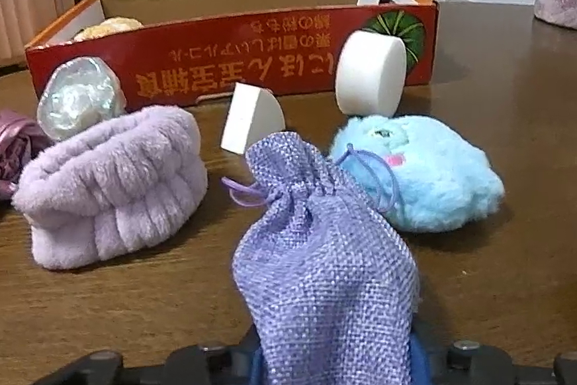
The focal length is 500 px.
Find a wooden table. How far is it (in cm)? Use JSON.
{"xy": [510, 279], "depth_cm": 21.9}
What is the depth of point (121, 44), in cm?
32.9
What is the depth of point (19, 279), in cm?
21.5
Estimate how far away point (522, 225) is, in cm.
25.1
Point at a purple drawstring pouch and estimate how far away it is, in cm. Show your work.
Location: (325, 266)
Edges: (242, 297), (419, 294)
Apparent size = √((419 - 242)² + (297 - 294)²) = 177 px
Physical size ≈ 5.1 cm
Depth = focal length · physical size / apparent size = 500 · 5.1 / 177 = 14.4 cm
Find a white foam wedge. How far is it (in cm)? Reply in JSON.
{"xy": [249, 116], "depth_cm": 30.7}
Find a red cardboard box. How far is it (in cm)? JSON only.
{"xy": [239, 60], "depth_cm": 35.9}
